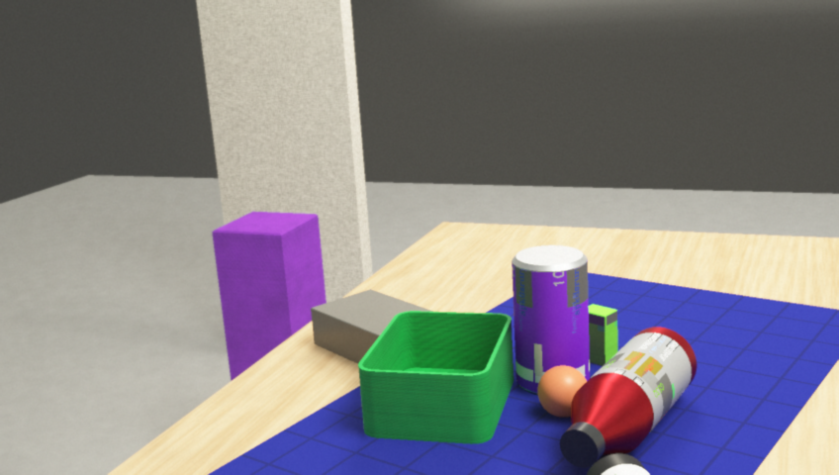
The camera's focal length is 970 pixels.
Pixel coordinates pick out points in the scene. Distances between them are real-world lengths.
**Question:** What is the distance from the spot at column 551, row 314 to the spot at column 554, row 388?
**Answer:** about 7 cm

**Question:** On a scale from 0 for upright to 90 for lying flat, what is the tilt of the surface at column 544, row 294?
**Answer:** about 0°

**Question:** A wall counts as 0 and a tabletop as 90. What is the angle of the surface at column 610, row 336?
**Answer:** about 0°

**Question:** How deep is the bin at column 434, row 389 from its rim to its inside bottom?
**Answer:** about 6 cm

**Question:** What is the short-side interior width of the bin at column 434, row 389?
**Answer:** about 10 cm

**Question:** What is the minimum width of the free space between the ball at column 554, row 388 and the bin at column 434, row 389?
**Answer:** about 3 cm

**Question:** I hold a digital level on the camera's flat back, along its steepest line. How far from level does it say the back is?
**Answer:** about 74°

